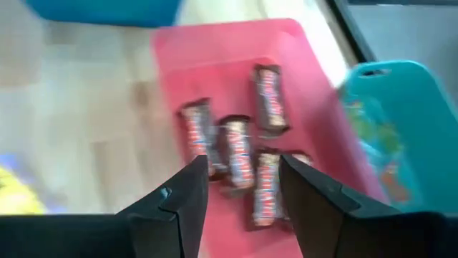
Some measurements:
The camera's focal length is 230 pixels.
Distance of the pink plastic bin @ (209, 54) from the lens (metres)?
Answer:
It's roughly 0.297 m from the lens.
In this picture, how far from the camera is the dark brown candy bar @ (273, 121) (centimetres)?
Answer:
About 28.5 cm.
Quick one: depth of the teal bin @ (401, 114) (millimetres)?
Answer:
That's 333 mm.
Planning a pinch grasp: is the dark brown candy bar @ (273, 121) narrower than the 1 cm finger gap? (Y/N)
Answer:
N.
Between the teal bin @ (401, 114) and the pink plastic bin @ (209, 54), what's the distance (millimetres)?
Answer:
Around 287 mm, point to point.
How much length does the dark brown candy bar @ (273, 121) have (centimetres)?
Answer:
My estimate is 9.5 cm.
